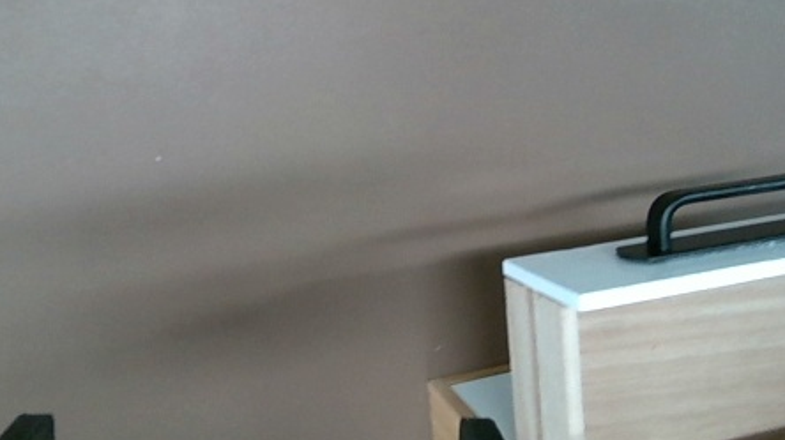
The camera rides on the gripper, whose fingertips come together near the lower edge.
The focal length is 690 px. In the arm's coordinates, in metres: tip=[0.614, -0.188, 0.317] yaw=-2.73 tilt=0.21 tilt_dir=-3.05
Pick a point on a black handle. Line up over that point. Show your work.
Black handle: at (660, 246)
Where the gripper would land: (196, 193)
Gap right in the image ≈ 0.265 m
Gap up in the image ≈ -0.024 m
Image right, in the arm's axes = (cos(yaw), sin(yaw)) = (cos(-2.73), sin(-2.73)) = (-0.916, -0.400)
Image up, in the arm's axes = (-sin(yaw), cos(yaw)) = (0.400, -0.916)
Move = gap right · image right + gap up · image up = 0.265 · (-0.916, -0.400) + (-0.024) · (0.400, -0.916) = (-0.252, -0.084) m
New position = tip + move = (0.614, -0.188) + (-0.252, -0.084) = (0.362, -0.272) m
Length of the move = √((-0.252)² + (-0.084)²) = 0.266 m
Lined up already (within 0.02 m)? 0.266 ≥ 0.02, so no
